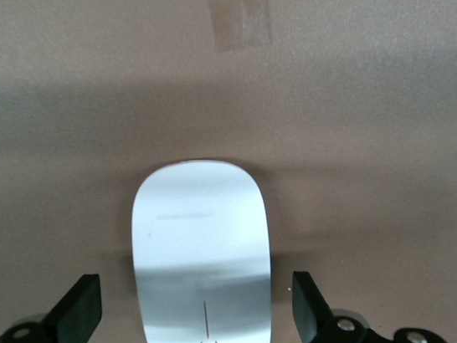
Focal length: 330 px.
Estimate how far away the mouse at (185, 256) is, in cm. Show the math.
True span ≈ 6.0 cm
Edge pixels: (133, 258), (270, 255)
Span in pixels = √((270 - 133)² + (258 - 255)²) = 137 px
Depth = focal length × true span / span in pixels = 330 × 6.0 / 137 = 14.5 cm
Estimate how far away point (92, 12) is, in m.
0.127
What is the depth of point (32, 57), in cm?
13.1
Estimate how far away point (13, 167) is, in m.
0.142
